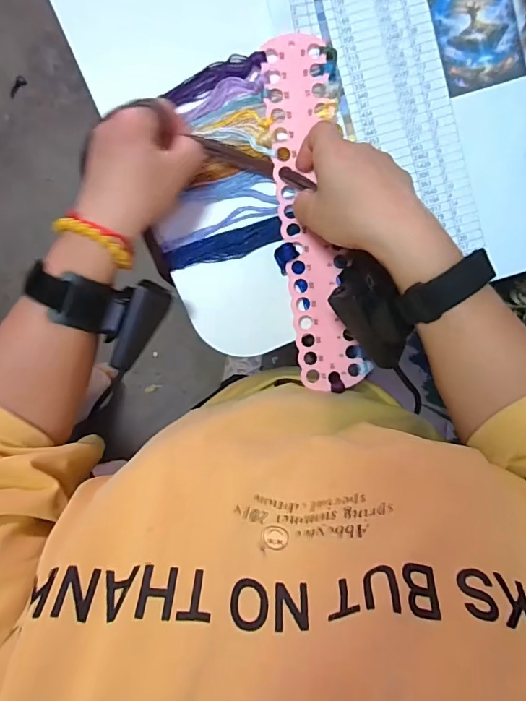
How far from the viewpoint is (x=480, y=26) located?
389 millimetres

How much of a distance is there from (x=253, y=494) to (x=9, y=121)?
146.0cm

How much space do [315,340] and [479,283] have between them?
14.4cm

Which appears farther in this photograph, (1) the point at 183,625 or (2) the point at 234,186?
(2) the point at 234,186

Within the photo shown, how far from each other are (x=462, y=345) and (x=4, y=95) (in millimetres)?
1467

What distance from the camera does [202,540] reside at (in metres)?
0.22

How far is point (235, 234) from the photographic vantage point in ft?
1.29

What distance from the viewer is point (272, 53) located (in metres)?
0.38

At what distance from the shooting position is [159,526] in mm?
220

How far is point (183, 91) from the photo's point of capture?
1.238 ft

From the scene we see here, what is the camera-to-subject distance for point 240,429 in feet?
0.95

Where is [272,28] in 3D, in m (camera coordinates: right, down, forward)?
(0.008, -0.282, 0.402)

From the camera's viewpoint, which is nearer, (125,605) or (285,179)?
(125,605)

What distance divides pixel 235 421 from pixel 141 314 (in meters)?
0.12

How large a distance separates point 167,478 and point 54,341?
13.5cm

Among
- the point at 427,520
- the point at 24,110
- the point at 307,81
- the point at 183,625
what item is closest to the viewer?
the point at 183,625

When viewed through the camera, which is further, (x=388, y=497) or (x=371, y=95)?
(x=371, y=95)

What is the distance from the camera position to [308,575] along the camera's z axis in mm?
214

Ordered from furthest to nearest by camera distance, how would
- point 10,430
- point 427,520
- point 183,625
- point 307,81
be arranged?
point 307,81 → point 10,430 → point 427,520 → point 183,625

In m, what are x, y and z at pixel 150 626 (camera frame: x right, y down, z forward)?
(-0.045, 0.111, 0.185)

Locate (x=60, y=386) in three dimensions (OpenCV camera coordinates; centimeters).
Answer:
(-13.8, 2.4, 31.2)

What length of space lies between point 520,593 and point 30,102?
158.6cm

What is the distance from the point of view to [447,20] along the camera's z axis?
15.28 inches
